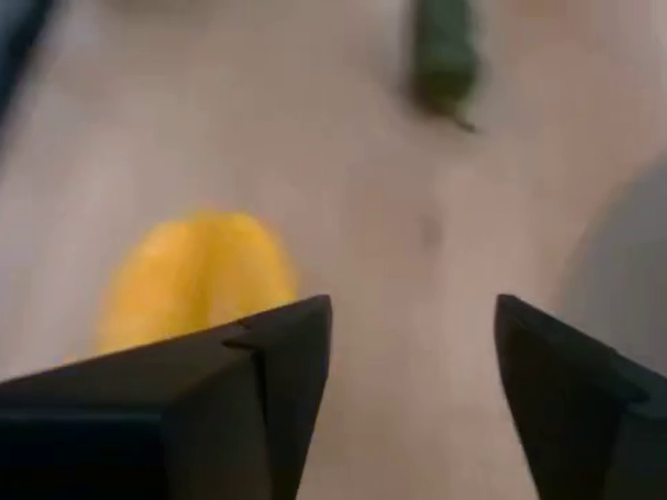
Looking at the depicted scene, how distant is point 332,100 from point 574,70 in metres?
0.147

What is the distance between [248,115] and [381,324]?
0.460 feet

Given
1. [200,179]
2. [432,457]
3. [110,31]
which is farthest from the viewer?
[110,31]

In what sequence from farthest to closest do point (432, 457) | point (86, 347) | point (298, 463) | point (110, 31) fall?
1. point (110, 31)
2. point (86, 347)
3. point (432, 457)
4. point (298, 463)

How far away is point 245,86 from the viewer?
0.267 m

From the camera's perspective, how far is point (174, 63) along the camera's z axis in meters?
0.277

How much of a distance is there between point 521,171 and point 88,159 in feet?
0.765

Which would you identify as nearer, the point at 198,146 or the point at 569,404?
the point at 569,404

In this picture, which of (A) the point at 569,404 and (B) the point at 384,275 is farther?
(B) the point at 384,275

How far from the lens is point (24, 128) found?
264 millimetres

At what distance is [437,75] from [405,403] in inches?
6.29

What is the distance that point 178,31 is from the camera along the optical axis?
0.288 metres

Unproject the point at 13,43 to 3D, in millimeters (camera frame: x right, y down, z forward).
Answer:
(-197, -128, 291)

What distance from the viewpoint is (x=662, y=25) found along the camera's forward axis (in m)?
0.271

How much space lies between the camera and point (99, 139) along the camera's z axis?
25.7 cm

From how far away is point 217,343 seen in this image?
0.202 ft

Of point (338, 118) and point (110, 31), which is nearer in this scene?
point (338, 118)

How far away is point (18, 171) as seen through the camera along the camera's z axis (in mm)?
252

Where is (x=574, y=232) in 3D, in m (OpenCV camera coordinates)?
(0.121, -0.009, 0.217)

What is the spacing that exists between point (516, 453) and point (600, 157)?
6.33 inches

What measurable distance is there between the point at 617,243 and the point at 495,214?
0.062m

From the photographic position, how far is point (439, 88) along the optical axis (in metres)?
0.229

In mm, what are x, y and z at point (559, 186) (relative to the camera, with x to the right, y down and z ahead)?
(118, -33, 228)
